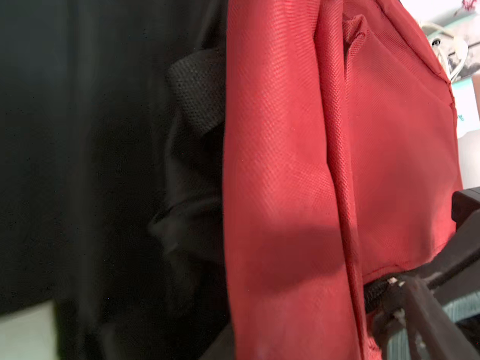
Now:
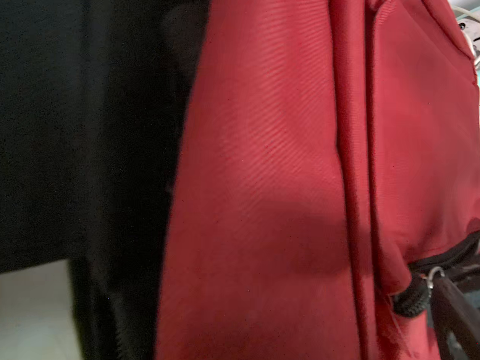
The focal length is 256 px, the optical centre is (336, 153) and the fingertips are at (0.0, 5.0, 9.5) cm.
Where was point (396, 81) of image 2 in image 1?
[375, 105]
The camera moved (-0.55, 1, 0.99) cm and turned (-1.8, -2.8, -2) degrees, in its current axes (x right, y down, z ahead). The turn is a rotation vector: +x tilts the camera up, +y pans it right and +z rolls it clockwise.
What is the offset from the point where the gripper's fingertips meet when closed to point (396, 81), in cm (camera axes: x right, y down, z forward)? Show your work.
Same point in image 1: (375, 105)
Lens distortion: small, but non-square pixels can throw off triangulation
Estimated depth ≈ 13.2 cm
Right of the camera ≈ 3.1 cm
Down from the camera ≈ -3.5 cm
Offset = (right, down, depth) - fingertips = (3.1, -3.5, 13.2) - (0.0, 5.0, 9.5) = (3.1, -8.5, 3.7) cm
Is that point where the fingertips would close? no
